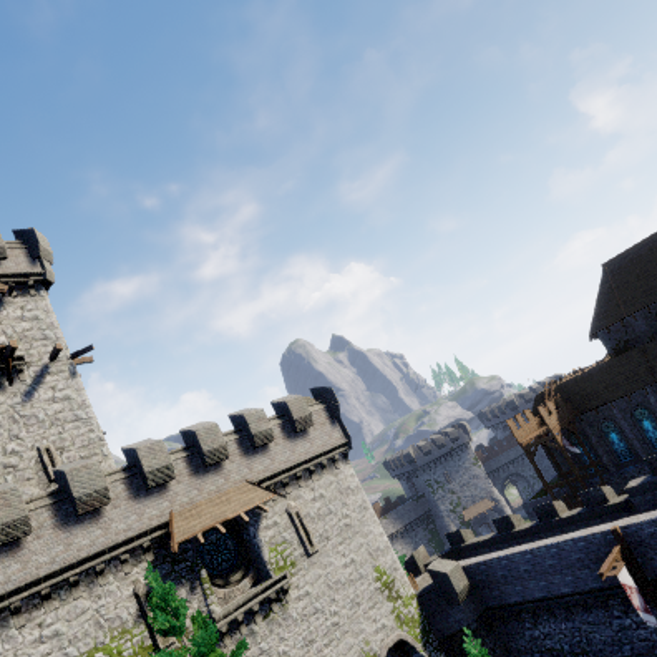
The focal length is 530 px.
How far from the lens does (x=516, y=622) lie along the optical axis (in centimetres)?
2911

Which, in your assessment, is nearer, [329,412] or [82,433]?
[82,433]

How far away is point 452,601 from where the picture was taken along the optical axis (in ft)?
93.7

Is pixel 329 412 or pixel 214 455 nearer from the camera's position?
pixel 214 455

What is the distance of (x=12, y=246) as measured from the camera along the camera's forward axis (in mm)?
29631

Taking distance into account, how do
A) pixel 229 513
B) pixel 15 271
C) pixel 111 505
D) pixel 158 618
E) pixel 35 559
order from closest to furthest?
pixel 158 618
pixel 35 559
pixel 111 505
pixel 229 513
pixel 15 271

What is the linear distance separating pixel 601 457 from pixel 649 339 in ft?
37.3

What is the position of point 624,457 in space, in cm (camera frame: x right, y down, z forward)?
(2643, 1173, 4772)

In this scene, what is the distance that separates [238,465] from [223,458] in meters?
1.02

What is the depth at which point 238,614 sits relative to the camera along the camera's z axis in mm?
21520

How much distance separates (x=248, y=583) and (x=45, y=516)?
9351 mm

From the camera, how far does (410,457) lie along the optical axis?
78195 millimetres

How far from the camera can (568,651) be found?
27.4 m

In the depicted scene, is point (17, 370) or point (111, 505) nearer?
point (111, 505)

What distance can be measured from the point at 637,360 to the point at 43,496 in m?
46.9

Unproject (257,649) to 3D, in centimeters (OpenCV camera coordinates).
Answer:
(-306, 1386, 2175)

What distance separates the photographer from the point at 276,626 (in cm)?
2278

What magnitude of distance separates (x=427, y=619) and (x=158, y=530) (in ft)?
53.8

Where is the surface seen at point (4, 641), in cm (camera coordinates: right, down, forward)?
(-1086, 1049, 1665)

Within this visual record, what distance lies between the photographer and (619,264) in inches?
2022

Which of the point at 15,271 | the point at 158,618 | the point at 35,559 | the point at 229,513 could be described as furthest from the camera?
the point at 15,271

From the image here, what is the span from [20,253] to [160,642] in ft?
73.0

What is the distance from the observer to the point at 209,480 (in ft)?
78.8
